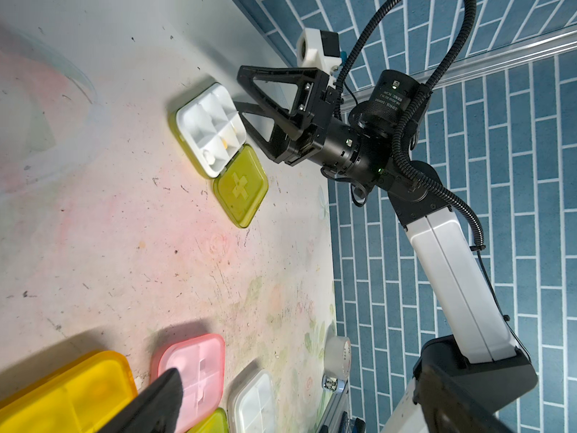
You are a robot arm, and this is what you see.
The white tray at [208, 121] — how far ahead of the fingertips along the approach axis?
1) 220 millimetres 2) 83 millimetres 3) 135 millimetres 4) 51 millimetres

1

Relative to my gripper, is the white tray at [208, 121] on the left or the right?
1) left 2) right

1

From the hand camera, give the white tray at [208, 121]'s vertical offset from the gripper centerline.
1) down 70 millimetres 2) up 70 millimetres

2

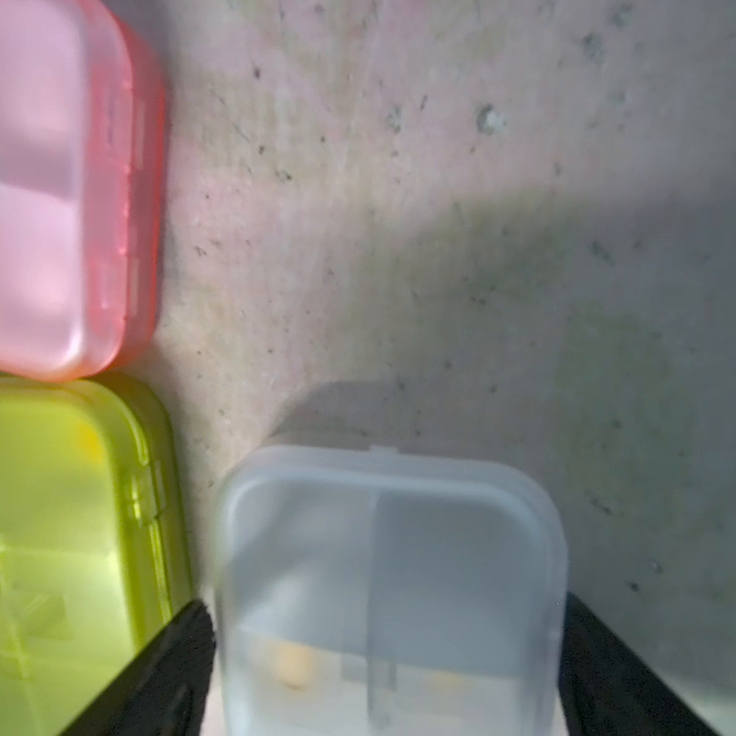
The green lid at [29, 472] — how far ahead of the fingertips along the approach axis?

9 millimetres

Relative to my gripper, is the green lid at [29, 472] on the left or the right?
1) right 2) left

2

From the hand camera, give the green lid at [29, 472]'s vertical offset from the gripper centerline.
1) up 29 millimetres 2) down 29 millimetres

1

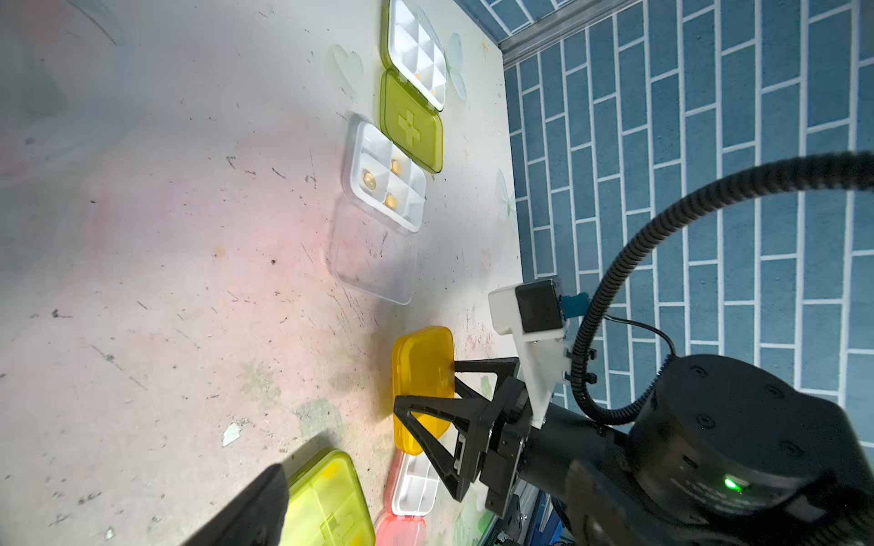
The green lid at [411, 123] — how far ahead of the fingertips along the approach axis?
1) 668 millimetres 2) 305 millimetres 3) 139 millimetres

2

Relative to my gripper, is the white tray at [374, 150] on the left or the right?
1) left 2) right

1

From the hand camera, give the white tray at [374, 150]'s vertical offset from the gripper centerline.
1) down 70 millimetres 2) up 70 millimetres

2

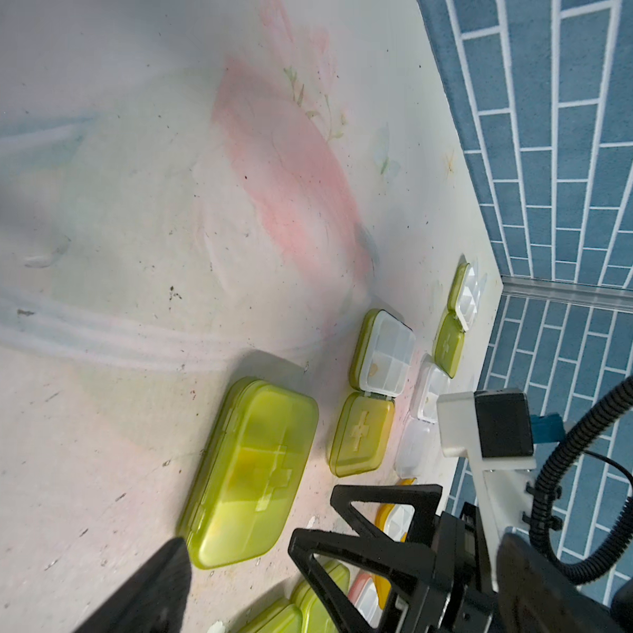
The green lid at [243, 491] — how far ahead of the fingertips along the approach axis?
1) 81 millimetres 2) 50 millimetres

1

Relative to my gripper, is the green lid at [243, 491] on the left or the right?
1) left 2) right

1

